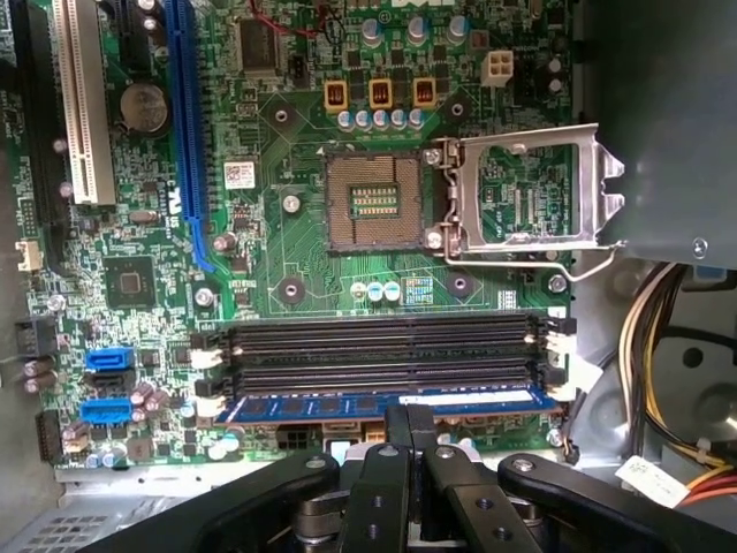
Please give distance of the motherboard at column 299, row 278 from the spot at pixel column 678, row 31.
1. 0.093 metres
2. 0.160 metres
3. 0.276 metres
2
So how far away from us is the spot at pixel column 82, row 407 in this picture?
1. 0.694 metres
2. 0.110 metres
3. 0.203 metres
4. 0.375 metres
3
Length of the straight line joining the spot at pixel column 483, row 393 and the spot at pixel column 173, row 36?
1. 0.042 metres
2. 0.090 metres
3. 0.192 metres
3
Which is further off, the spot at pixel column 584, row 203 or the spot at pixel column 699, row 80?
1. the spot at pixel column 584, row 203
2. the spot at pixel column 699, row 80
1
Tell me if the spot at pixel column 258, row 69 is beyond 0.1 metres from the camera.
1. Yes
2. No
1
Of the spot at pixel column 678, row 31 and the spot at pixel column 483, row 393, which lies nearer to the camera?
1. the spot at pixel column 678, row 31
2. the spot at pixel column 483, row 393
1
